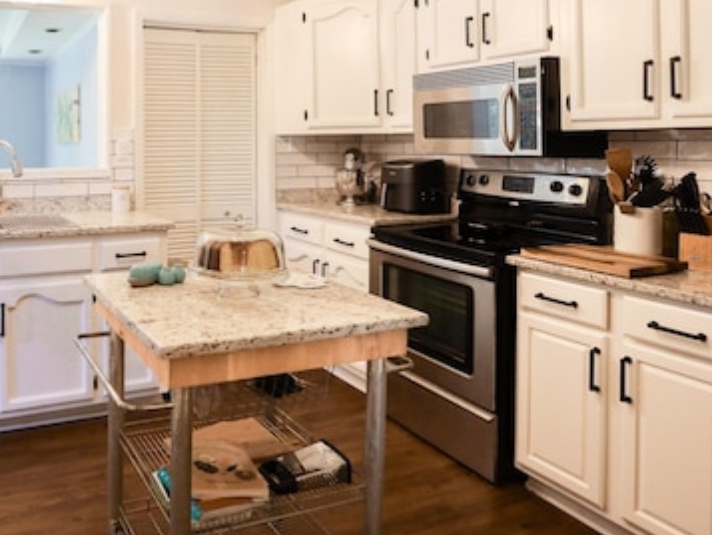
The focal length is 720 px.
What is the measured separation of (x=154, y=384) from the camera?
365cm

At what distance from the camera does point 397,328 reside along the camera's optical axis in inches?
71.7

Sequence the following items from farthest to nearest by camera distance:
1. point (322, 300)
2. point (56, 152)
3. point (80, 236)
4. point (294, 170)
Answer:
1. point (56, 152)
2. point (294, 170)
3. point (80, 236)
4. point (322, 300)

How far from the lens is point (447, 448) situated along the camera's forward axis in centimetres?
313

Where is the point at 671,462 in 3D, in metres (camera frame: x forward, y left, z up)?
(2.32, -0.90, -0.56)

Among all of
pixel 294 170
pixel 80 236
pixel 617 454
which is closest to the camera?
pixel 617 454

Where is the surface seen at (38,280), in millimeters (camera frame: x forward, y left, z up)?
(3129, 1440, -61)

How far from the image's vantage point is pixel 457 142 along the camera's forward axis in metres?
3.47

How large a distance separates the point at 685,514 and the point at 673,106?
130 cm

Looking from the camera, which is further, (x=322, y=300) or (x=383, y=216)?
(x=383, y=216)

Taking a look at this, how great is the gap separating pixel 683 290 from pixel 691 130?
3.05 feet

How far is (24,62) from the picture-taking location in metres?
6.88

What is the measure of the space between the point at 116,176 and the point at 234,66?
1.02 m

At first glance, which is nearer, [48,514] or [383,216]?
[48,514]

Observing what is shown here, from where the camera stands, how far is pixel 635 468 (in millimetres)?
2439

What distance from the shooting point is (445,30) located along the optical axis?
3.55 meters

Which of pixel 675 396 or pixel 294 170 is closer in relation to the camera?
pixel 675 396

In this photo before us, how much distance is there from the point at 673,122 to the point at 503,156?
0.97m

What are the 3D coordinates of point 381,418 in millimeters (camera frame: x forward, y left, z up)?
(1920, -59, -385)

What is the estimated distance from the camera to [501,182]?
11.9ft

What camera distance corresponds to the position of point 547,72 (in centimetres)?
301

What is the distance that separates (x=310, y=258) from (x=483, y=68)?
1.48 metres

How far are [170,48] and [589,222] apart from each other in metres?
2.46
